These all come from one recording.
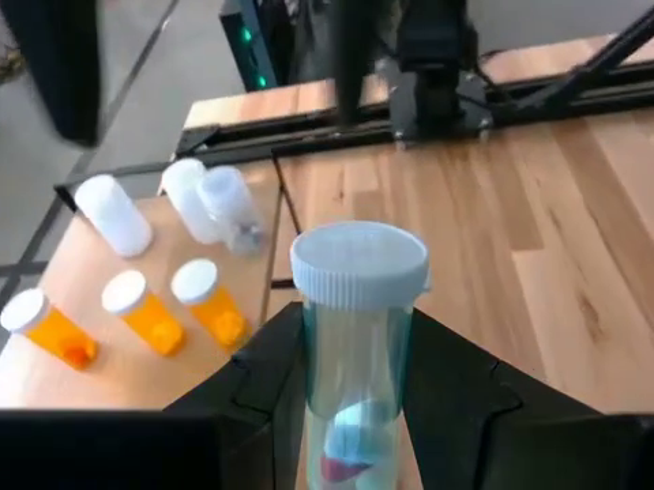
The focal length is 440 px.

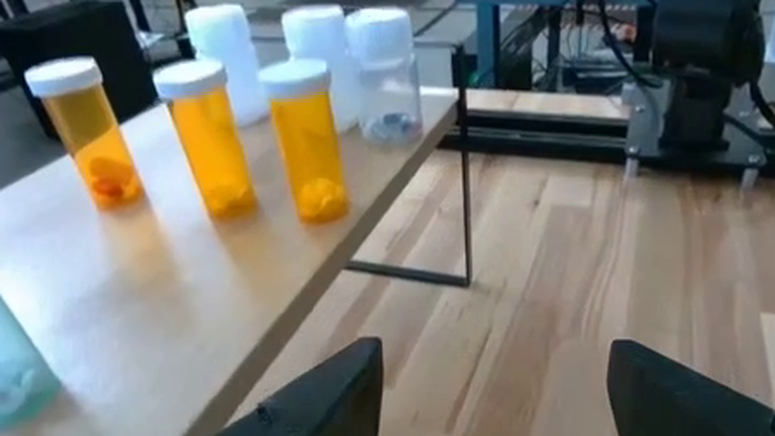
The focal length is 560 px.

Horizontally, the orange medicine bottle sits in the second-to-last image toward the left.
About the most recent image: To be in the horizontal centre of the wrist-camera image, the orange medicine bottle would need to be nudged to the right.
